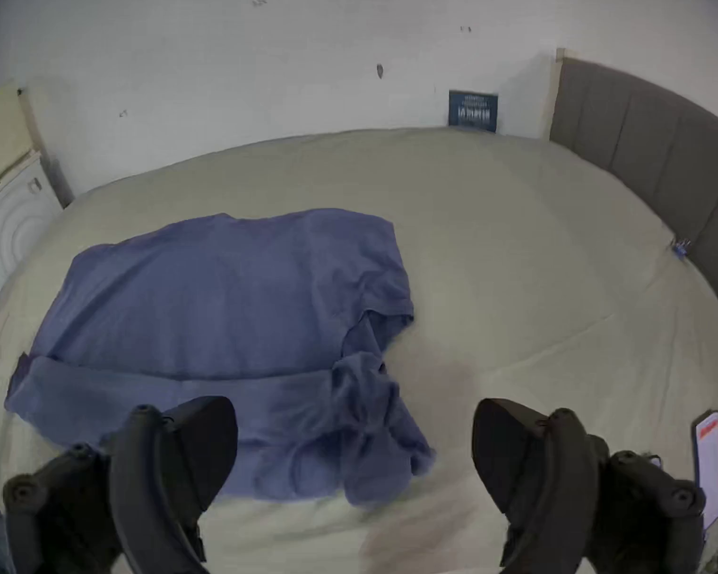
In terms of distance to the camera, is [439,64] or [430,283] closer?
[430,283]

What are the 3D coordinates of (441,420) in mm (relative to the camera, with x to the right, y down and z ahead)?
(65, 106, 191)

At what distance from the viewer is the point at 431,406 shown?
0.200 meters

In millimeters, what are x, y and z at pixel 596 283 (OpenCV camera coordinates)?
(302, -1, 255)

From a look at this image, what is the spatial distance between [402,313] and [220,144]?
912mm

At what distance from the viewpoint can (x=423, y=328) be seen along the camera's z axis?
0.816 ft

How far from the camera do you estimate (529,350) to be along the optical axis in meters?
0.219

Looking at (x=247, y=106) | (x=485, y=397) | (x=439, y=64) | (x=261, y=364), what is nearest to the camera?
(x=485, y=397)

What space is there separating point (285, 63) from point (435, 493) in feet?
3.216

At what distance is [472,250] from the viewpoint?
1.031 ft

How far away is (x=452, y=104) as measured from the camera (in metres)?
0.706

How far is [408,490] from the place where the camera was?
157 mm

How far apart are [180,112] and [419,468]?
1.115 m

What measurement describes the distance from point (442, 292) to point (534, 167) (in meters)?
0.453

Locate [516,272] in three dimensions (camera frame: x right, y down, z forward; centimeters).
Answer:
(18.6, -1.5, 28.3)

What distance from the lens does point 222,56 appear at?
1.828 feet

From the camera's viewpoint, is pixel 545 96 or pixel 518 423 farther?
pixel 545 96

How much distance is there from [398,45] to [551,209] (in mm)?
655

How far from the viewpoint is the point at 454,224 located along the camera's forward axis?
0.353m

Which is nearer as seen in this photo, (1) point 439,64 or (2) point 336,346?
(2) point 336,346

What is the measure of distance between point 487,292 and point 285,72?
83.4 centimetres

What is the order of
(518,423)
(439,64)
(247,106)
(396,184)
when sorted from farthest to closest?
1. (247,106)
2. (439,64)
3. (396,184)
4. (518,423)

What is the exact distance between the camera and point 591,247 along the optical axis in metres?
0.295
